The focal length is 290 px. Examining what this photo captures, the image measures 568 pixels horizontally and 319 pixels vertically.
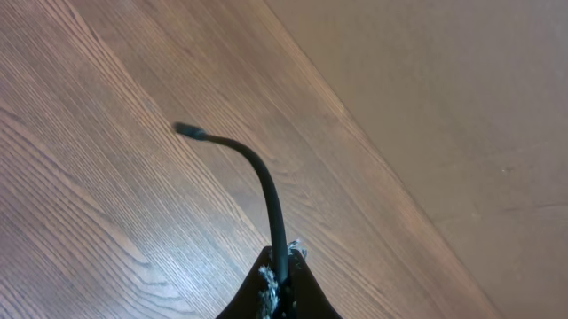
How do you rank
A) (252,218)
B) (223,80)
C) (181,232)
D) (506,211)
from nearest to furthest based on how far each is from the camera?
(181,232) → (252,218) → (223,80) → (506,211)

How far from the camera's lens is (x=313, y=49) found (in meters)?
0.681

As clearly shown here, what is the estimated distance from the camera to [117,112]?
1.501ft

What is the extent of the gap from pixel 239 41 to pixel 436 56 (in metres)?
0.390

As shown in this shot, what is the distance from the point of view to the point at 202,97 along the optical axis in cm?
53.8

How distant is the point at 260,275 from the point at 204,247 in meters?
0.427

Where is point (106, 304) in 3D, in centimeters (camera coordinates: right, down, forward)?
(-24.0, 19.4, 38.3)

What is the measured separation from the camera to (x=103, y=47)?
1.556 feet

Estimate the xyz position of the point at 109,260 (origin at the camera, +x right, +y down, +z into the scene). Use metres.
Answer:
(-0.244, 0.141, 0.398)

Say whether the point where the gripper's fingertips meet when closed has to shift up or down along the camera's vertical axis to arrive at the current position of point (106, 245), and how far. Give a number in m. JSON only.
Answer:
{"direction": "down", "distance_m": 0.087}

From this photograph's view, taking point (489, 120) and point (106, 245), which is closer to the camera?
point (106, 245)

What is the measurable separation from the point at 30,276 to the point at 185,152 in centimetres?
25.4

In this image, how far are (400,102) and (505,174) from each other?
0.249m

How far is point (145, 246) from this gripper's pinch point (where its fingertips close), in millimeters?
399

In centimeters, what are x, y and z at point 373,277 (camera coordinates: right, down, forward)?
(18.8, 25.1, 61.2)

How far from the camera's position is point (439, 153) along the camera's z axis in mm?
631

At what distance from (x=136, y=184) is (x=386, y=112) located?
528mm

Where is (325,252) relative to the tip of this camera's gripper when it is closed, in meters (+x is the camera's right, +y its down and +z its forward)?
(0.081, 0.149, 0.477)

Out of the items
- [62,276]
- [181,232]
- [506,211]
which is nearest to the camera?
[62,276]

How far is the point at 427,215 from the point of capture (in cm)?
75.3

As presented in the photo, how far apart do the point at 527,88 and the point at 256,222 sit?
507 mm

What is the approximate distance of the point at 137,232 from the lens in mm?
424

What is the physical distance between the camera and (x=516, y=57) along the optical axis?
17.83 inches

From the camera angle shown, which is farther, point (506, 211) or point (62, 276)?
point (506, 211)

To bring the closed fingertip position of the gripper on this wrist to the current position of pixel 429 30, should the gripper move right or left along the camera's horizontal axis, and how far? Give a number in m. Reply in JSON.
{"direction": "right", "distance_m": 0.257}

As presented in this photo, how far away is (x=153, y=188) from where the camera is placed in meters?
0.453

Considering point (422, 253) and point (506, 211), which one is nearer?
point (506, 211)
